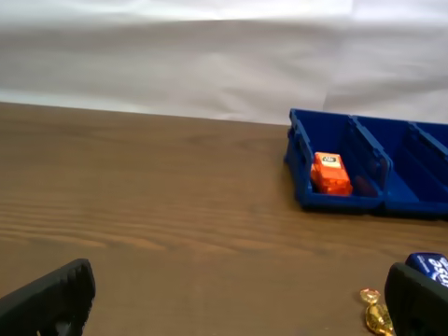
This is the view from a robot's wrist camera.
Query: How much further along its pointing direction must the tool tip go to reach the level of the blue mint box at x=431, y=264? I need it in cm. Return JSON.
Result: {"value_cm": 16.7}
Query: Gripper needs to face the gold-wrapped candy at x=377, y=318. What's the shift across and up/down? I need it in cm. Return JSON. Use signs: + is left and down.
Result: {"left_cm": -11.9, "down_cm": 16.1}
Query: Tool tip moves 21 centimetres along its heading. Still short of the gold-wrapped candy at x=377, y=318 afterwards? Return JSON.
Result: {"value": false}
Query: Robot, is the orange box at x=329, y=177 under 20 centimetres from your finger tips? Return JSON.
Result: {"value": false}
